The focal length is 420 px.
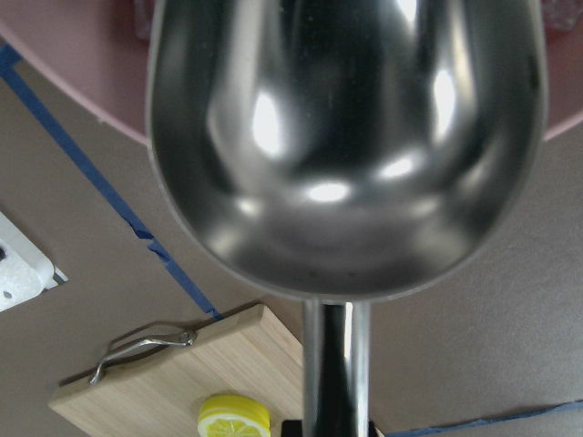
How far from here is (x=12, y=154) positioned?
0.249 meters

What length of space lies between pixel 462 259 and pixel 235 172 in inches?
3.07

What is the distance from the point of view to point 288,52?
129 millimetres

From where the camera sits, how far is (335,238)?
125 mm

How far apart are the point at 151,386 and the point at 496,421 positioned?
28.4 centimetres

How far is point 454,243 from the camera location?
5.26 inches

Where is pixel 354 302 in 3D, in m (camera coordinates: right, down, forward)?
(0.016, 0.022, 0.110)

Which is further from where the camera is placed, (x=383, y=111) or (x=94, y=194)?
(x=94, y=194)

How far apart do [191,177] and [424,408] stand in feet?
1.008

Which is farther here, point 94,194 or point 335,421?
point 94,194

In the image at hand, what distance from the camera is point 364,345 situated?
0.370 ft

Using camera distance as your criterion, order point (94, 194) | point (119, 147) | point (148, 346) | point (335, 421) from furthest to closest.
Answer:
1. point (148, 346)
2. point (94, 194)
3. point (119, 147)
4. point (335, 421)

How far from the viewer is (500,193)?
5.57 inches

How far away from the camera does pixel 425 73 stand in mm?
132

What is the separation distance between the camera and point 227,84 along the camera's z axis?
5.20 inches

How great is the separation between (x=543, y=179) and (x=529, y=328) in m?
0.117

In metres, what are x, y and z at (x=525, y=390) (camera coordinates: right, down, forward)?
(0.178, 0.133, 0.321)

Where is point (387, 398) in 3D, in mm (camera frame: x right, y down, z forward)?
(78, 148, 345)

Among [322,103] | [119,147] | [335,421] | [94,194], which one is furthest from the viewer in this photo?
[94,194]

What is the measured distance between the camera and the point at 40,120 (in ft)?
0.770

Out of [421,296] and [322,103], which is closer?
[322,103]

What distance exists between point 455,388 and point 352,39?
0.295 metres

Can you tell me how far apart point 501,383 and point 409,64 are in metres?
0.286
